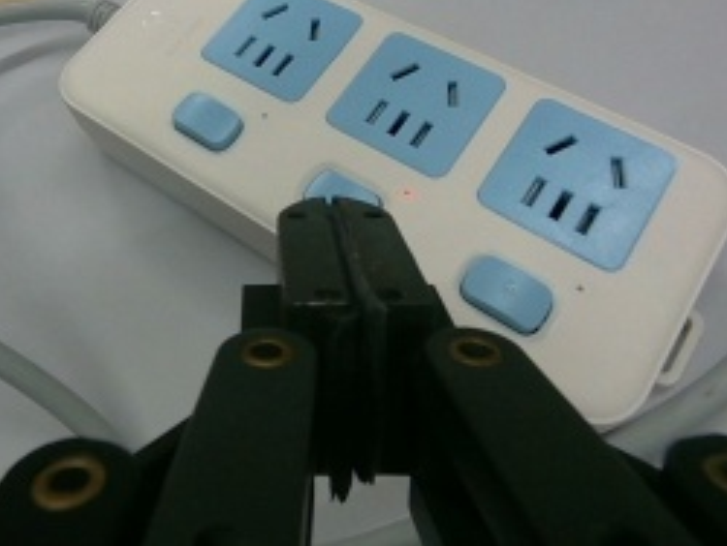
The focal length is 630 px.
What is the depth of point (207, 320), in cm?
17.1
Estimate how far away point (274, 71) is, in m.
0.168
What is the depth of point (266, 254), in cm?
17.2
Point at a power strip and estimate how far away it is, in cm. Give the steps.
Pixel: (254, 88)
Opposite edges: (117, 16), (689, 310)
Span in the image = √((689 - 117)² + (310 - 16)²) = 643 px
Actual span ≈ 16.1 cm
Depth = focal length · actual span / span in the image = 630 · 16.1 / 643 = 15.8 cm
